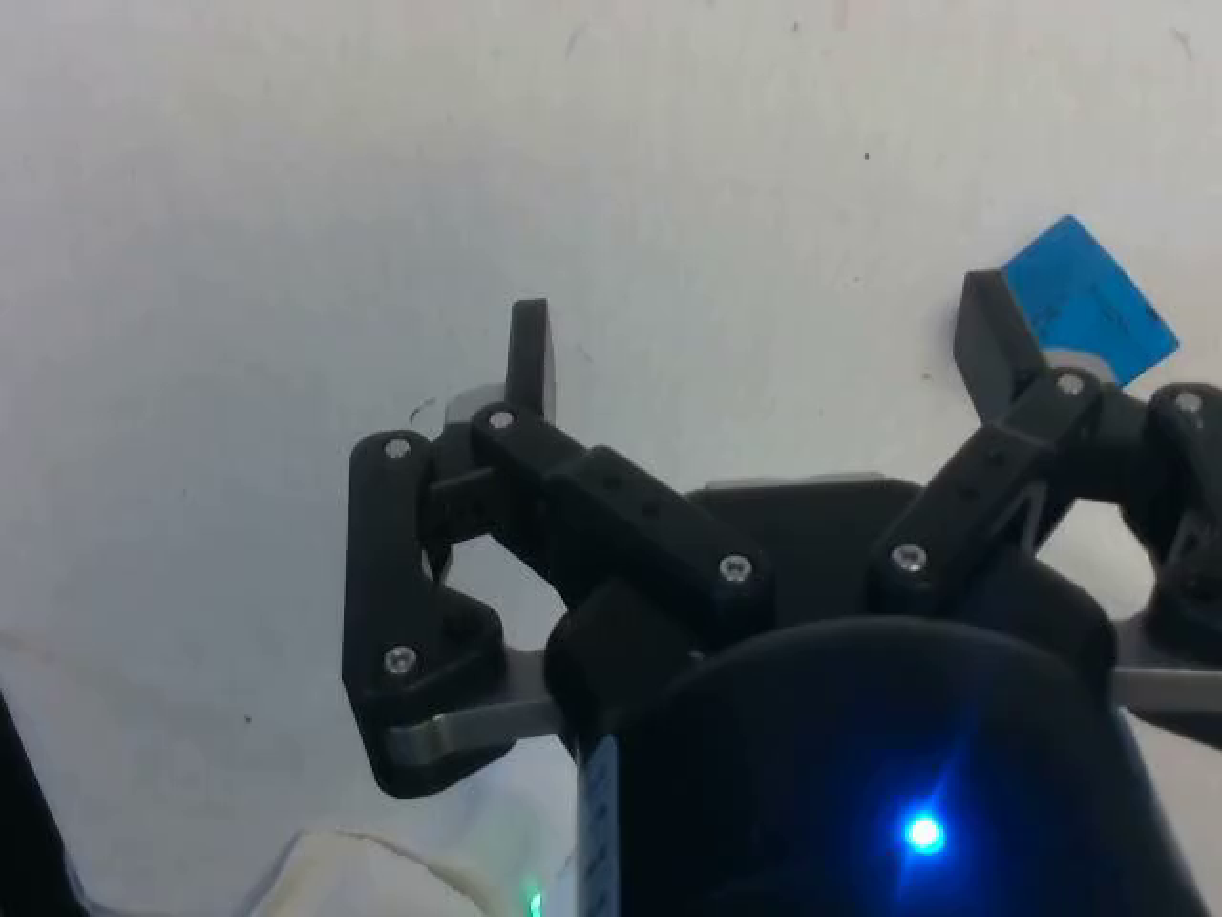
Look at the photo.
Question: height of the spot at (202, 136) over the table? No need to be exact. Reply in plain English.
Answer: It's 0 cm up.

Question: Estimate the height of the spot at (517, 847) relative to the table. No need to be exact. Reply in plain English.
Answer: It's 2 cm up.

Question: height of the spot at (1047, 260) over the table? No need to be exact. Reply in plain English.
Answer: It's 2 cm up.

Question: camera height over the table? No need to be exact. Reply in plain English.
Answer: It's 45 cm up.

